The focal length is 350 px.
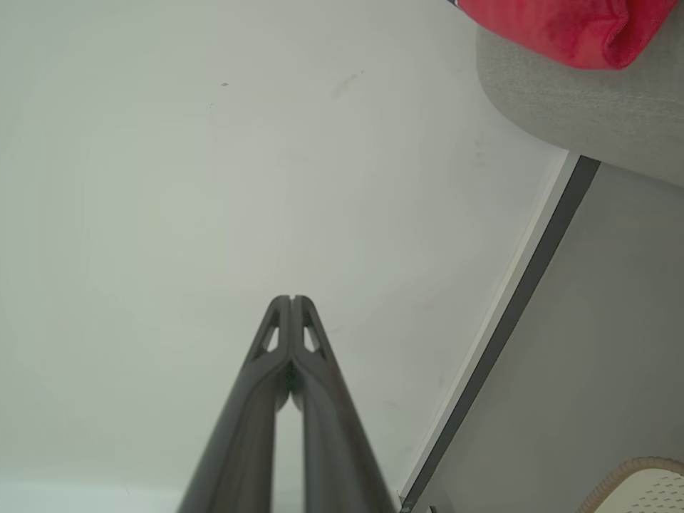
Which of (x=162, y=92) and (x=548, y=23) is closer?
(x=548, y=23)

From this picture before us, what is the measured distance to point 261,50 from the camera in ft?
1.519

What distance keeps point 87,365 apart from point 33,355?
10.9cm

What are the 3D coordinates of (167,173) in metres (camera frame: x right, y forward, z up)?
(-0.267, 0.510, 0.128)

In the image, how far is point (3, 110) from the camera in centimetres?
43.5

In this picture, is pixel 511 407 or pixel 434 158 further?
pixel 511 407

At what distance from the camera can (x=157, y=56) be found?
44.4cm

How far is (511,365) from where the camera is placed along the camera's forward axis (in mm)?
742

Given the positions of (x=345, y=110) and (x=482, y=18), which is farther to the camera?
(x=345, y=110)

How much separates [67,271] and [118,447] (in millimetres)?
506

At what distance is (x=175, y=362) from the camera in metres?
0.672

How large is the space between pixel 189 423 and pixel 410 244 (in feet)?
2.122

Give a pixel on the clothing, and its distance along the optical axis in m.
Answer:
(561, 28), 0.189 m

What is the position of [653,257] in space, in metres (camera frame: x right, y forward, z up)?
(0.421, 0.512, -0.002)

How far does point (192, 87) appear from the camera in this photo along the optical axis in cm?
46.8

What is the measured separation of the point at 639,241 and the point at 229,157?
60.1cm

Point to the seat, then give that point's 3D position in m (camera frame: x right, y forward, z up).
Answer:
[625, 121], at (0.173, 0.236, 0.083)

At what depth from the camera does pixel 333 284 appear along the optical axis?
0.642 metres

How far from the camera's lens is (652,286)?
0.508m
